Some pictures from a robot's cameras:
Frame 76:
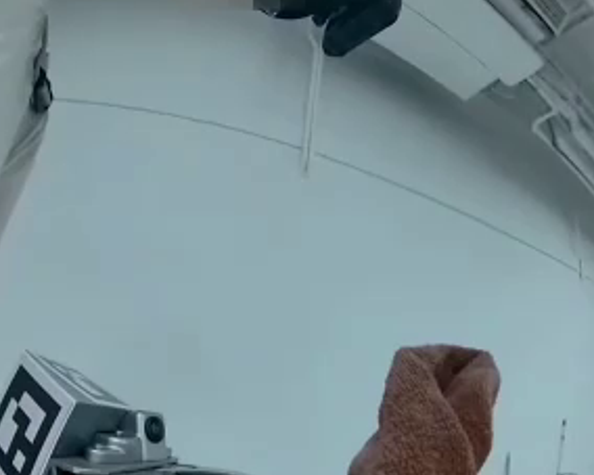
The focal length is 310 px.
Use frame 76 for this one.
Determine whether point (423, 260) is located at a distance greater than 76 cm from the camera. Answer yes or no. yes
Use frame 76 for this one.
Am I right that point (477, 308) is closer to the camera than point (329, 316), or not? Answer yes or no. no
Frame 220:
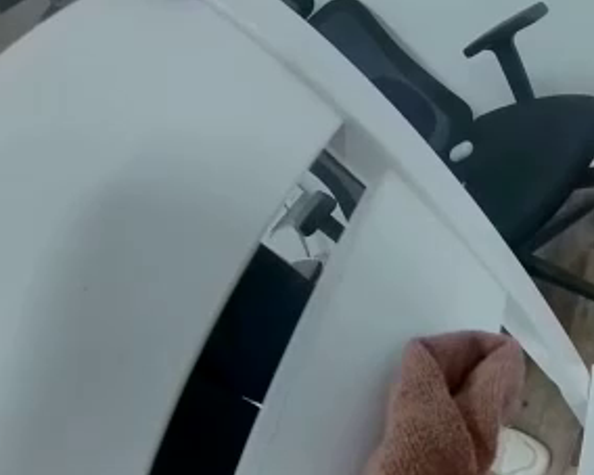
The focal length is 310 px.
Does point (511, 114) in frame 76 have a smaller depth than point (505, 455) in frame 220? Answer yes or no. no
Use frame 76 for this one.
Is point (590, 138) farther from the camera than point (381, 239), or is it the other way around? point (590, 138)
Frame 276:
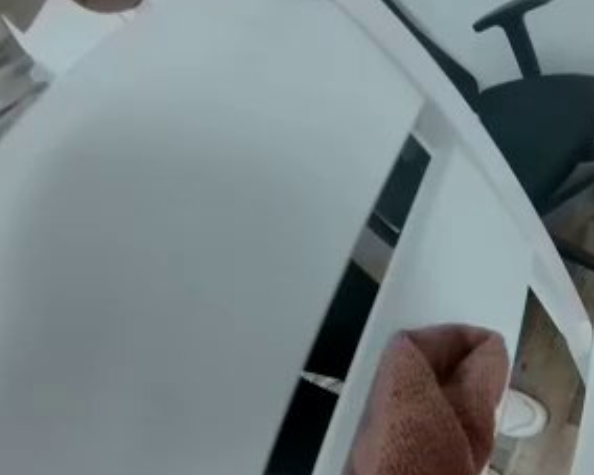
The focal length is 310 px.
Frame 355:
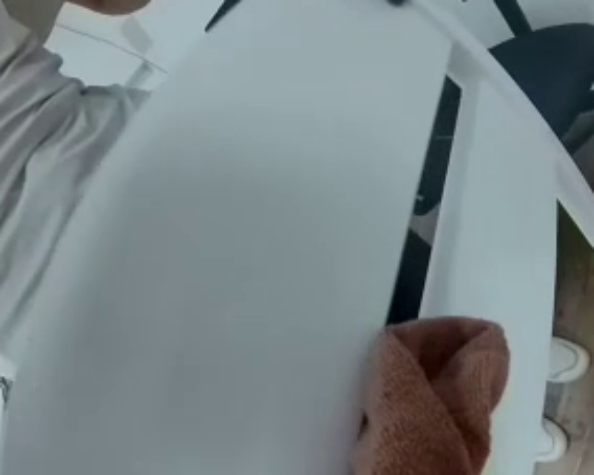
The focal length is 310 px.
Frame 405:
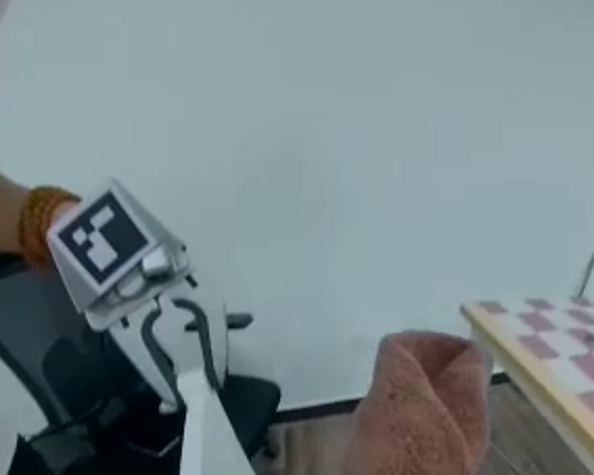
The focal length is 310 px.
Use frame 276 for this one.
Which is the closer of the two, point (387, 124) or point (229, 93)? point (229, 93)
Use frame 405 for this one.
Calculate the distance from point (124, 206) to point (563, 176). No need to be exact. approximately 151 cm
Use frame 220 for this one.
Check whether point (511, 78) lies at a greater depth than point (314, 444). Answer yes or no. yes
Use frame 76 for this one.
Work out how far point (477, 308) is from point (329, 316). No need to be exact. approximately 88 cm
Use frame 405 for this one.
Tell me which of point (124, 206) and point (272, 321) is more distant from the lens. point (272, 321)
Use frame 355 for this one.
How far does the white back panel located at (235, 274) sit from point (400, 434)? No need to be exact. approximately 7 cm
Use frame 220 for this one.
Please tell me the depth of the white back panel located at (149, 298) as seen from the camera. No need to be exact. approximately 9 cm
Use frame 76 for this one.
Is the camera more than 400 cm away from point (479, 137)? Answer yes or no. no
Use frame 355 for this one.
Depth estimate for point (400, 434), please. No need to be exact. approximately 8 cm
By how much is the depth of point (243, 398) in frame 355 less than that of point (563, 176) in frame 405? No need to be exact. 100 cm
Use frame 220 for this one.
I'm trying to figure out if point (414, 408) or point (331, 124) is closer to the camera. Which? point (414, 408)
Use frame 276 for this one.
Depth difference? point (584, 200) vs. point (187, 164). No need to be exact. approximately 66 cm
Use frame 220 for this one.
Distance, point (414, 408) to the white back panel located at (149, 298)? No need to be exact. approximately 9 cm
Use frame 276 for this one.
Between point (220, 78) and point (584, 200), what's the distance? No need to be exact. approximately 112 cm
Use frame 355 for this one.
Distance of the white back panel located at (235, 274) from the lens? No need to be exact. approximately 10 cm
